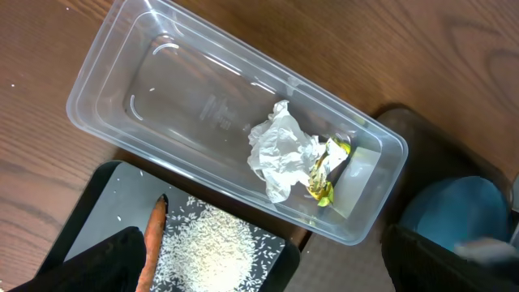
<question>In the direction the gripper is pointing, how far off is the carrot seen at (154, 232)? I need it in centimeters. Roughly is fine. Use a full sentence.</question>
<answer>Projected onto the approach axis, the distance from the fingertips to the carrot seen at (154, 232) comes to 17 centimeters.</answer>
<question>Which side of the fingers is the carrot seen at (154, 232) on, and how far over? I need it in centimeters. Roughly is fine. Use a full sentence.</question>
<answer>The lateral move that lines the hand up with the carrot seen at (154, 232) is 13 centimeters left.</answer>
